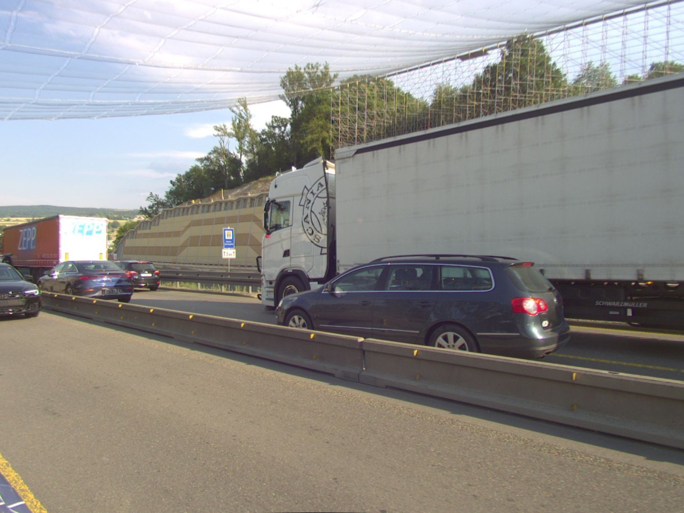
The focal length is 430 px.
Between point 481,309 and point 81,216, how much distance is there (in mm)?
25200

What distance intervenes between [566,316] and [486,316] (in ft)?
2.66

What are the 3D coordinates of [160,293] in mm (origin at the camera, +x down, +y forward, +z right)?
(1676, 19723, -8570)

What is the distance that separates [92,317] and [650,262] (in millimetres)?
11375

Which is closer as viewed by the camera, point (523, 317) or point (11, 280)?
point (523, 317)

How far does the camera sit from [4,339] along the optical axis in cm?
772

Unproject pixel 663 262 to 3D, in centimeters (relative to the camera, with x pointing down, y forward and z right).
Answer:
(8, 633, 457)

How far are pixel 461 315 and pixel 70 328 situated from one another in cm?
837

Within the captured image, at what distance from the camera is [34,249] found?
26.0m

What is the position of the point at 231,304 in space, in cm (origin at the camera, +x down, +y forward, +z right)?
(157, 1430, -375)

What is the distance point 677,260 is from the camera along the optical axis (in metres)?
6.24

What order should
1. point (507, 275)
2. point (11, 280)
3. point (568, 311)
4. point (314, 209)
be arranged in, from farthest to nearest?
point (11, 280) → point (314, 209) → point (507, 275) → point (568, 311)

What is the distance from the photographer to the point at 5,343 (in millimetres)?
7330

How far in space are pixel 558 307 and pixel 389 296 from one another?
2.08 meters

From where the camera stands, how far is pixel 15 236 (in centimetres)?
2917

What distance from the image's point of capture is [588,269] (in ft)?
22.7

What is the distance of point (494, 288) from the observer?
514 centimetres

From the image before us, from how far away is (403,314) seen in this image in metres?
5.84

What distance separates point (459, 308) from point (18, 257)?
1321 inches

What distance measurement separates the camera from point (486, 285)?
5.18 metres

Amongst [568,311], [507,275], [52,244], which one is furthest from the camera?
[52,244]

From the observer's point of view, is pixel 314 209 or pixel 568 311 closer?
pixel 568 311
